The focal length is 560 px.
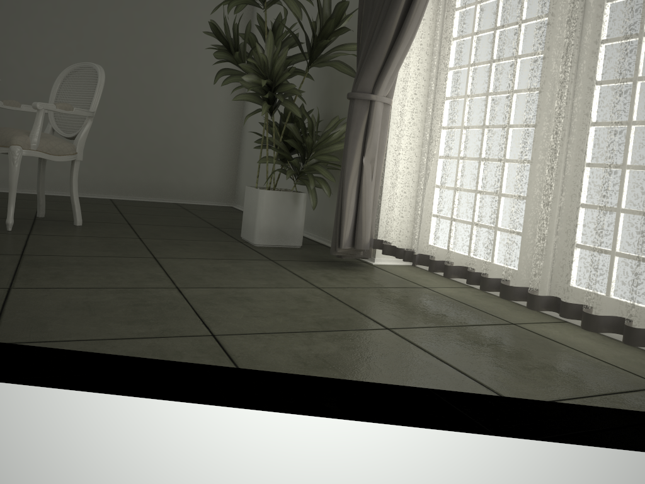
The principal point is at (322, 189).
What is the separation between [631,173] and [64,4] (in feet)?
16.5

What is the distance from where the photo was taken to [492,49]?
8.07 feet

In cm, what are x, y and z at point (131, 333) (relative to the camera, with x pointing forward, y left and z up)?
(162, 55, -42)

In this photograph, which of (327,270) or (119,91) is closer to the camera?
(327,270)

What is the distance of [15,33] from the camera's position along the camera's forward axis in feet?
16.4

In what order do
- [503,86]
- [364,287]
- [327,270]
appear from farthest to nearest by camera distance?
1. [327,270]
2. [364,287]
3. [503,86]

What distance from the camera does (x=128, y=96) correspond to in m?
5.44

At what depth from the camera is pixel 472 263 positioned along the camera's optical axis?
2.39 metres

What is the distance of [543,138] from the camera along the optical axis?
212 centimetres

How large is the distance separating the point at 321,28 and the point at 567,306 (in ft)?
6.67

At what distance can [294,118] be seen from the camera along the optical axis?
384cm

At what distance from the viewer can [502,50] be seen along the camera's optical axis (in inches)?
91.5

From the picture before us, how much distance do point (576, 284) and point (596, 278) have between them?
0.15m

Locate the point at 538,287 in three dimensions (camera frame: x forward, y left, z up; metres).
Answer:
(2.02, -0.79, -0.35)

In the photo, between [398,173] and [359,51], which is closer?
[398,173]

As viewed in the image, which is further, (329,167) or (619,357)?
(329,167)

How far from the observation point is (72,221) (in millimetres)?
3690

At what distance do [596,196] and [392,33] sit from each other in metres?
1.31

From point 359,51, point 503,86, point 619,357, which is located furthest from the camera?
point 359,51

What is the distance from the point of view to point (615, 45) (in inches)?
74.2

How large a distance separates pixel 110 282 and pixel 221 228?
6.33 feet

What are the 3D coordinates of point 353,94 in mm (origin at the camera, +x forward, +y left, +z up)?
(2933, -164, 502)

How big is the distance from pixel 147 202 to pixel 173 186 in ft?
1.15
